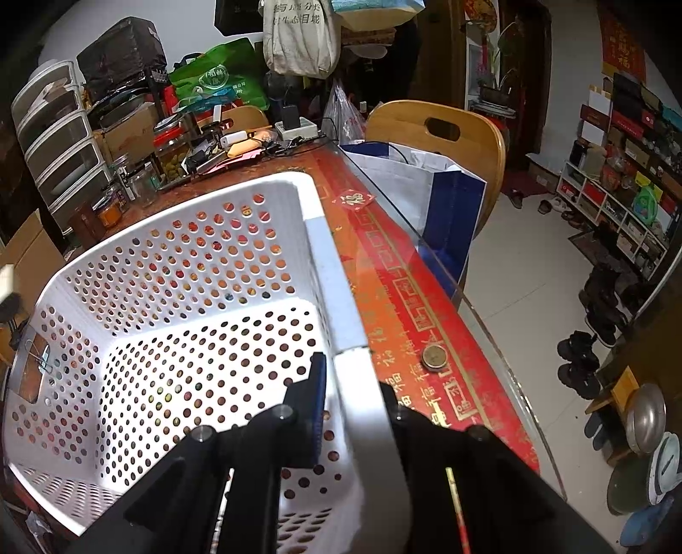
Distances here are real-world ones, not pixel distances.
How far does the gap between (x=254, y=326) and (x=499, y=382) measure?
0.222 m

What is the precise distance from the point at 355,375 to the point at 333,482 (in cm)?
11.9

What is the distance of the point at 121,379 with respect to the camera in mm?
200

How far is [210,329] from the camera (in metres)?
0.231

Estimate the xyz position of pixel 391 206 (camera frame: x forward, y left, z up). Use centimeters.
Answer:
(35.6, -7.6, 12.5)

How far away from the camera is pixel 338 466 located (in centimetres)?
14.5

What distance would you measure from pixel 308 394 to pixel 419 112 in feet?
2.217

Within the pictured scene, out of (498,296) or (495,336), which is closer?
(495,336)

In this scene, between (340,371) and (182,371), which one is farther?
(182,371)

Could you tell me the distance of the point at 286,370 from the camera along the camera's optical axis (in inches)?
7.77

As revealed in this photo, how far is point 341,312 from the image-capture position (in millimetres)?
84

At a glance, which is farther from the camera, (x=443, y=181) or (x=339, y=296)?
(x=443, y=181)

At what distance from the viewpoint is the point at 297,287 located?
23.5cm

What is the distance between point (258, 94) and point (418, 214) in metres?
0.925

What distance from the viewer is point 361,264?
286 millimetres

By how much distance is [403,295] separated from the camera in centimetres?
25.2

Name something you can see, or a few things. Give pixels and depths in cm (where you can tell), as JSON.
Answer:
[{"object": "coin-like disc", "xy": [434, 357], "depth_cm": 20.1}, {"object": "wooden chair", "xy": [443, 137]}, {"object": "bag", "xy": [426, 188], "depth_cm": 46.1}]

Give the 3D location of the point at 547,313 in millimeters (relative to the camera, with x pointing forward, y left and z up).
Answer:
(1062, -1110, -108)
